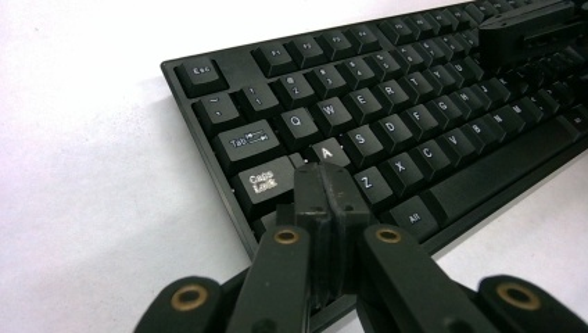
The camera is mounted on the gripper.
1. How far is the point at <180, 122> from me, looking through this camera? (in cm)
14.5 cm.
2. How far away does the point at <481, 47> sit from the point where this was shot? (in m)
0.176 m.
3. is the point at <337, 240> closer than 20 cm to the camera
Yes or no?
Yes.
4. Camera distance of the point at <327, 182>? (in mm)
88 mm.
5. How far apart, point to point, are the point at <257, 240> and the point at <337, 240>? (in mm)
39 mm.
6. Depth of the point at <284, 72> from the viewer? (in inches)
5.9 in.
